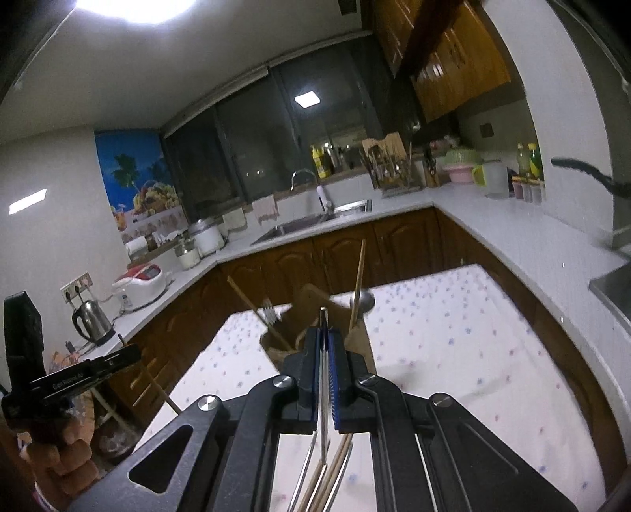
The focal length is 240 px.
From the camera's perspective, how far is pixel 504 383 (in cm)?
24.8

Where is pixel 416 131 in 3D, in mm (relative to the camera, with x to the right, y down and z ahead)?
(746, -1087, 1573)

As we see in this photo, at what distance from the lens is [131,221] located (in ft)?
5.01

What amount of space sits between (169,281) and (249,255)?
1.955 feet

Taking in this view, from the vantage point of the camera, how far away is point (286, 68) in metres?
1.55

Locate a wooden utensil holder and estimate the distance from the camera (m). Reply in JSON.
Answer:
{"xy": [311, 310], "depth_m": 0.359}

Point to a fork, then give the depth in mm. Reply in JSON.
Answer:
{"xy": [269, 314], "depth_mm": 371}

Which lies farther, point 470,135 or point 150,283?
point 470,135

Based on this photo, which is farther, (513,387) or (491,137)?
(491,137)

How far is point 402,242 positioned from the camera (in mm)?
1288

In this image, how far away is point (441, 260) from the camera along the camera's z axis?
127.9 centimetres

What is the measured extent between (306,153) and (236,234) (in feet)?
3.09

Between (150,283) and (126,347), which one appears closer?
(126,347)

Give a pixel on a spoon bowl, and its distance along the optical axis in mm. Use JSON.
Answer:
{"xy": [366, 301], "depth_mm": 325}

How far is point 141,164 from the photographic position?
1.65m

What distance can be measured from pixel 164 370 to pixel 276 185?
166.8cm

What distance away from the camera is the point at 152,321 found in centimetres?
99.2

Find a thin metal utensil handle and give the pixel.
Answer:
(323, 378)

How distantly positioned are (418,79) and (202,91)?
182.2cm

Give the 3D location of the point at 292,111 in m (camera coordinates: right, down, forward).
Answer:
(-0.240, -1.344, 1.722)

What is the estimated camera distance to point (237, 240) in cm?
200.2
